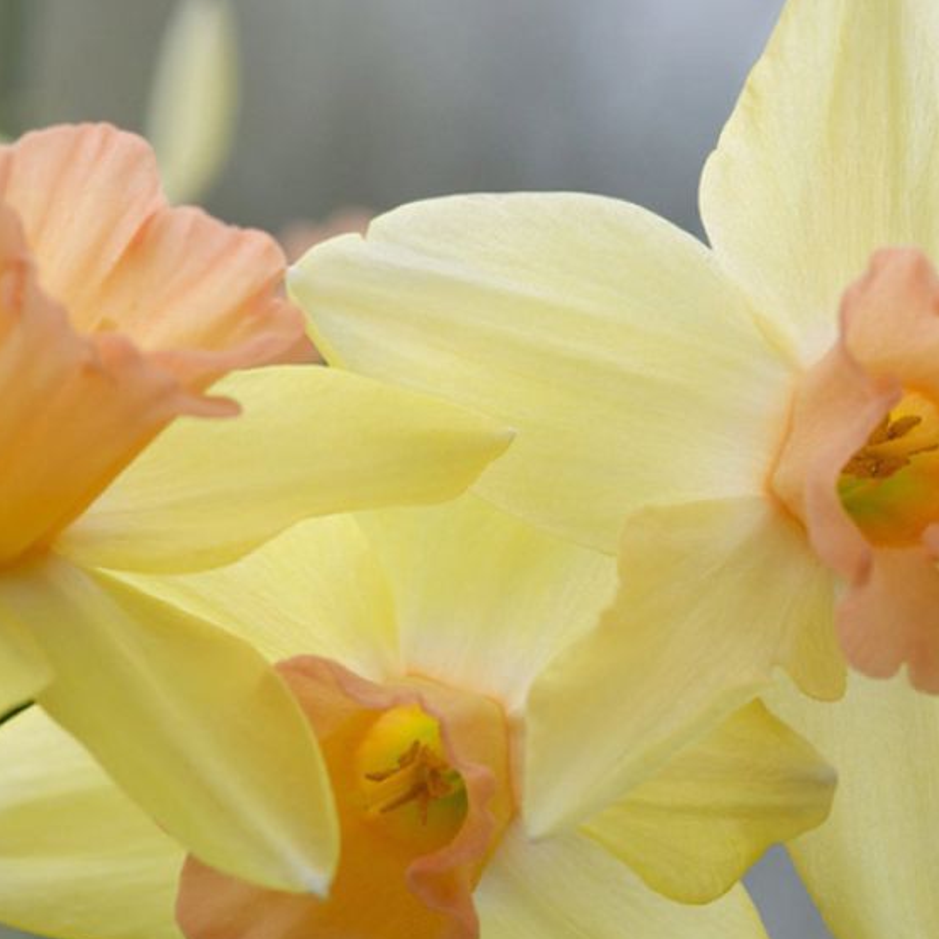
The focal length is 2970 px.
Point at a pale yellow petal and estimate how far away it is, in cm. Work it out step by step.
Position in the image: (560, 348)
Endpoints: (324, 244), (775, 443)
Apparent size = √((775 - 324)² + (443 - 244)²) = 493 px
Physical size ≈ 3.1 cm
Depth = focal length · physical size / apparent size = 2970 · 3.1 / 493 = 18.7 cm
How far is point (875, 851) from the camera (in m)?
0.190
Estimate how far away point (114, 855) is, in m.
0.195
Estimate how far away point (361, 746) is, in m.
0.193
